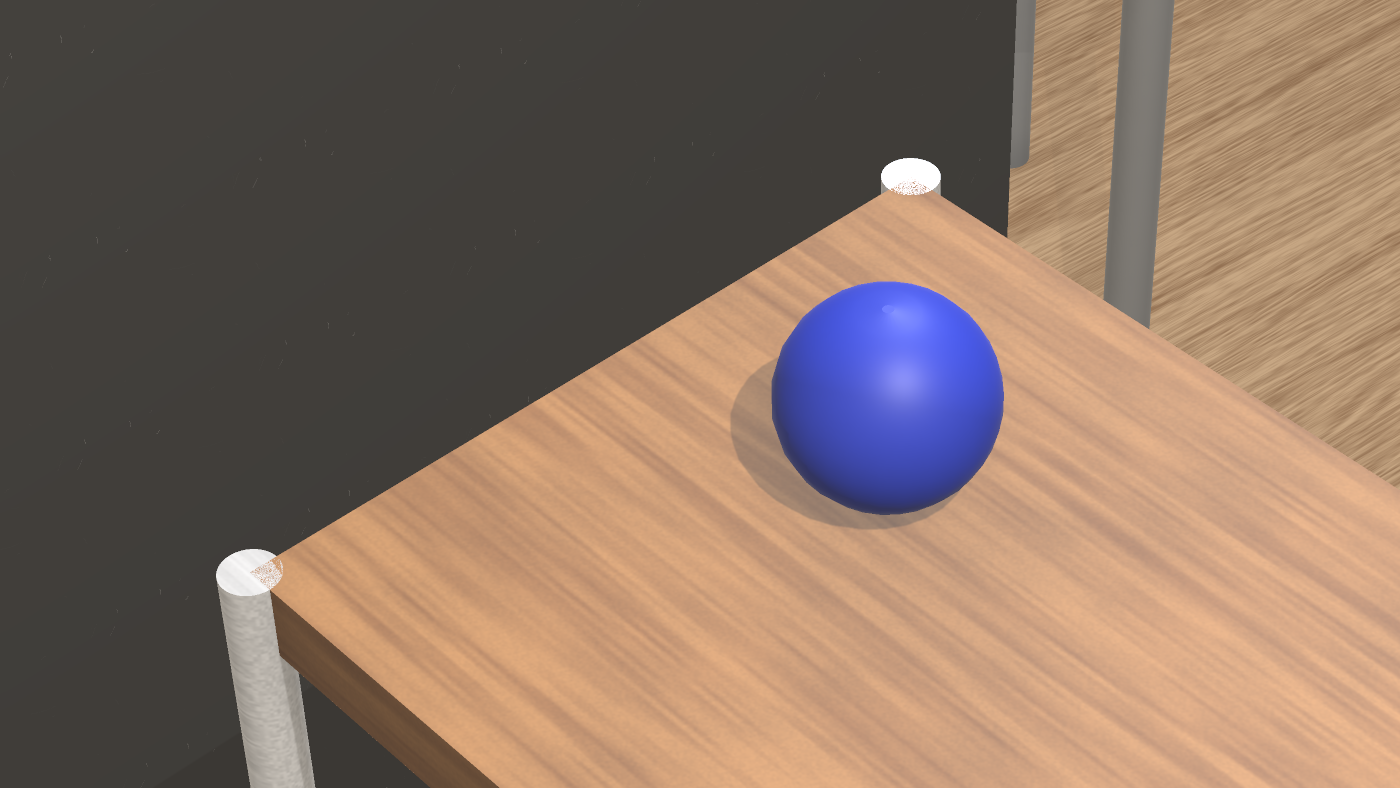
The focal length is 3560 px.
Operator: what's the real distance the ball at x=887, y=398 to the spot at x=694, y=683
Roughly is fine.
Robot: Somewhere around 6 cm.
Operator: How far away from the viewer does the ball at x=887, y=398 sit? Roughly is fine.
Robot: The depth is 59 cm.
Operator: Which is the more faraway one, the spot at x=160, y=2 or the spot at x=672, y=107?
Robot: The spot at x=672, y=107 is further.
